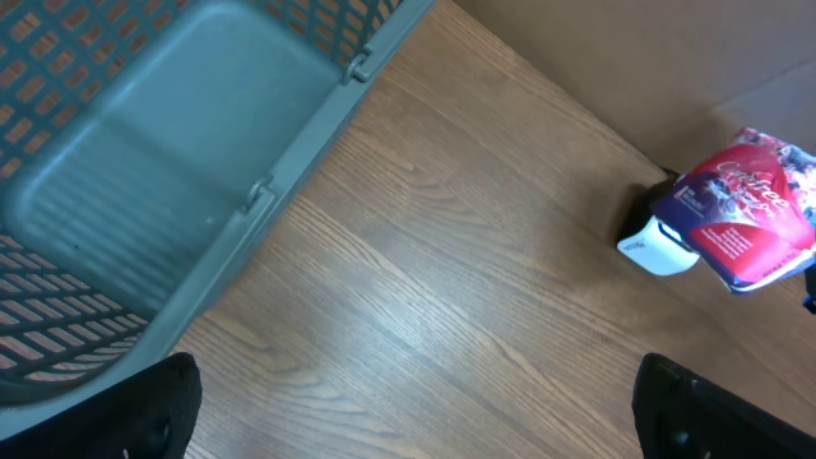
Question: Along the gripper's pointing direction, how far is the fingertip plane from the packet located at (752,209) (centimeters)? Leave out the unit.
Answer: 27.8

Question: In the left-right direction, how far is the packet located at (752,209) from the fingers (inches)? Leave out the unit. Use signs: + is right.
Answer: 12.4

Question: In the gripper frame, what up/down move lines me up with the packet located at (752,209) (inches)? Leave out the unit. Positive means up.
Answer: -3.0

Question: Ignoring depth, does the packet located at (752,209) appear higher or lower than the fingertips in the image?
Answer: higher

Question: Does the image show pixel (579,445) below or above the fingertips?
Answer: below

